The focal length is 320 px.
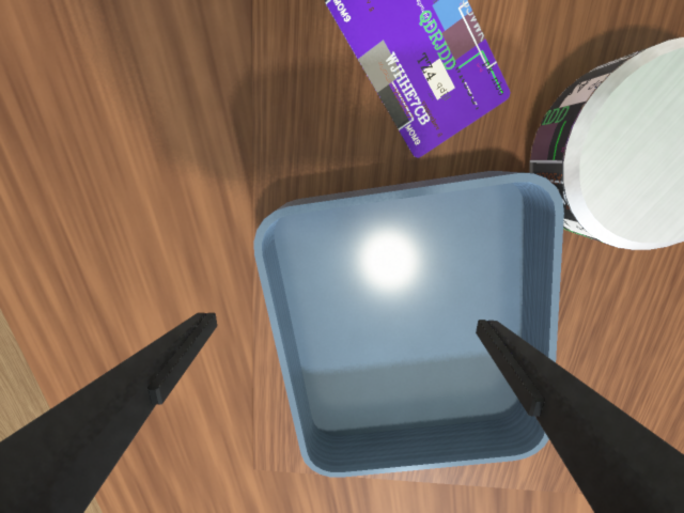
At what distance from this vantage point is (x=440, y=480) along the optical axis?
0.752ft

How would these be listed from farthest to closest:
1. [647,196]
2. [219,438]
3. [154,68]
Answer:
[219,438], [154,68], [647,196]

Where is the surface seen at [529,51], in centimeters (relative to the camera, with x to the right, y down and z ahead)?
(8.9, -9.7, 15.1)

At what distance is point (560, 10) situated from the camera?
14.6 cm

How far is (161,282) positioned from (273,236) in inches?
3.00

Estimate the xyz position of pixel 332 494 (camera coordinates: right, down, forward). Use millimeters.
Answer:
(-7, 177, 237)

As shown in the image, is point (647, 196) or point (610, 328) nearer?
point (647, 196)

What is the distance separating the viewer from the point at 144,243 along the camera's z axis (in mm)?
182

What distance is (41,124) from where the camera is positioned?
16.5 centimetres

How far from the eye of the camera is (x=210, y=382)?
20.9 centimetres

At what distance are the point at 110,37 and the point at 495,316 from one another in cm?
24.8

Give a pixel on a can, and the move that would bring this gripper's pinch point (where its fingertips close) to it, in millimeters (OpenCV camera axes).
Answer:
(620, 150), offset (113, -62, 39)

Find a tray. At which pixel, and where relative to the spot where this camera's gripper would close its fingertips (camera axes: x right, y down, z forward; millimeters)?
(410, 317), offset (40, 18, 98)

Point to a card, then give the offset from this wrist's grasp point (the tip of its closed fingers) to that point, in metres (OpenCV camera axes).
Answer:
(423, 64), offset (0.038, -0.111, 0.061)

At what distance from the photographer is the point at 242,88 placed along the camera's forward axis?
0.520 feet

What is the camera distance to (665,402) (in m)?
0.207

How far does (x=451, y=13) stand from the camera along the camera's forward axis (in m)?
0.146

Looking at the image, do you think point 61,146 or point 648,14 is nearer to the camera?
point 648,14

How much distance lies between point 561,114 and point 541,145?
0.048 feet

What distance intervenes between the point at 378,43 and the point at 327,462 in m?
0.233
